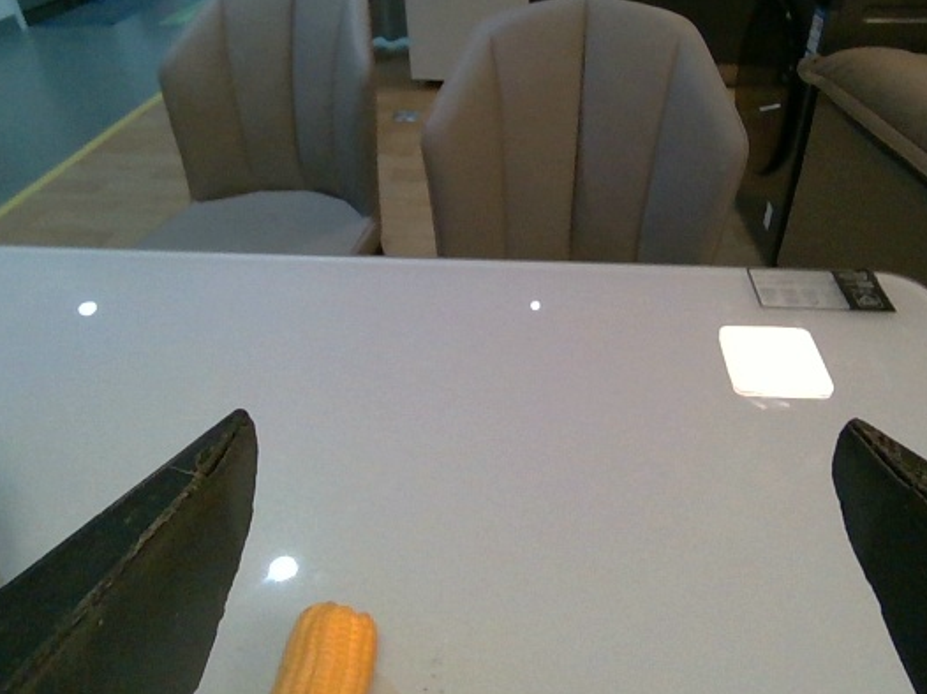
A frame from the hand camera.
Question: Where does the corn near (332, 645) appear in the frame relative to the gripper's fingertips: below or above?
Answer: below

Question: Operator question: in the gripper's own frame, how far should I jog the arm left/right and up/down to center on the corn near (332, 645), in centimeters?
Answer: left by 9.2, down by 28.8

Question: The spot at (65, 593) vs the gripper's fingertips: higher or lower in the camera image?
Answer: lower

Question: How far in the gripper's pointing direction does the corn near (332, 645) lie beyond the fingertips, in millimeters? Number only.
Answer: 151

